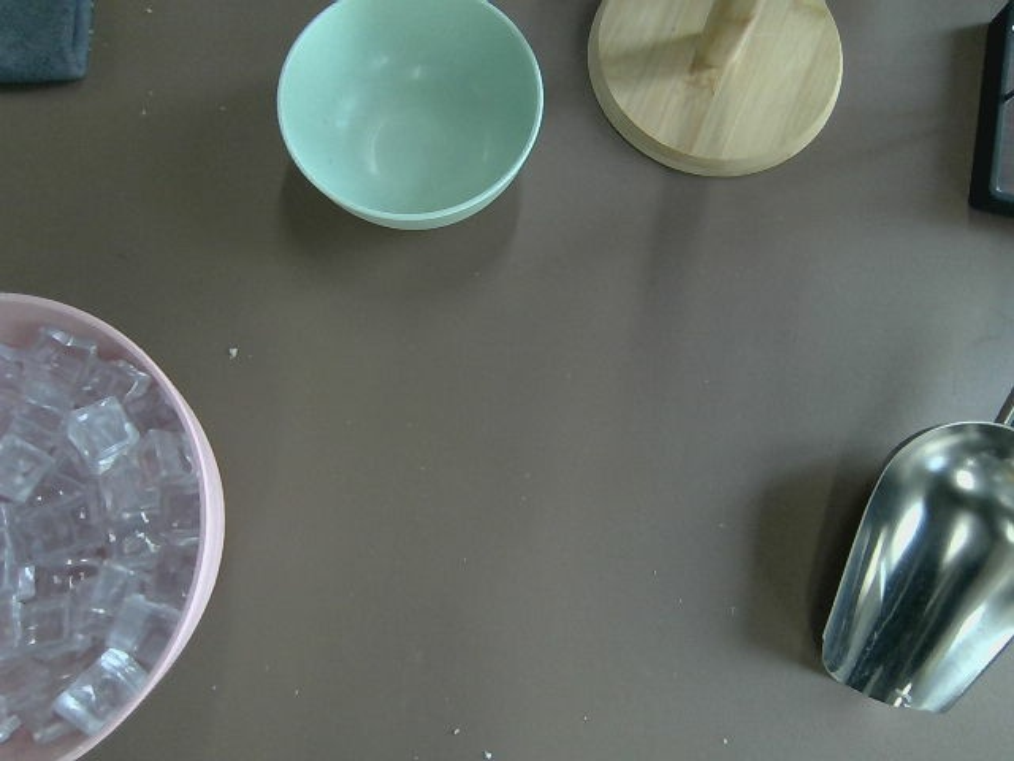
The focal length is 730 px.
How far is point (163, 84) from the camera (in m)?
0.432
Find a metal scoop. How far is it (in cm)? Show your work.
Pixel: (921, 619)
Edges: (894, 704), (987, 424)
Apparent size = sqrt((987 - 894)^2 + (704 - 424)^2) = 295 px
True size ≈ 14.5 cm
Depth = focal length * true size / apparent size = 730 * 14.5 / 295 = 35.9 cm
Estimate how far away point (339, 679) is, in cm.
36.9
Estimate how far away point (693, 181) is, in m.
0.425
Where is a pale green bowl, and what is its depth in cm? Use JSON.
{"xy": [409, 99], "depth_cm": 41.7}
